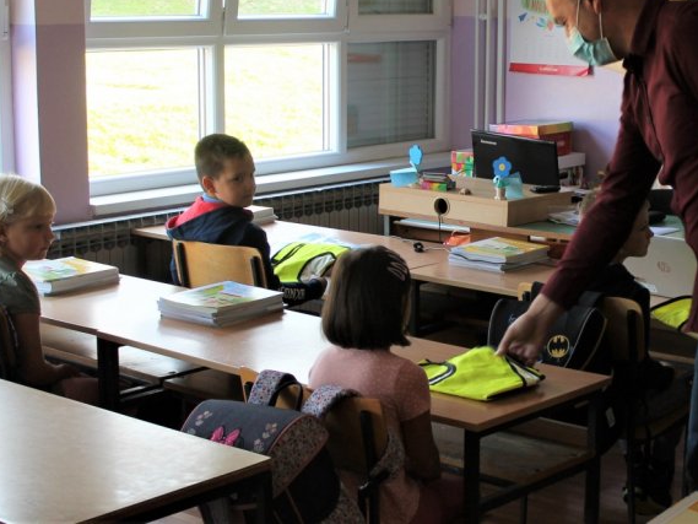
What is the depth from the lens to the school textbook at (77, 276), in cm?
420.3
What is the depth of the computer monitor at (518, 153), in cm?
535.5
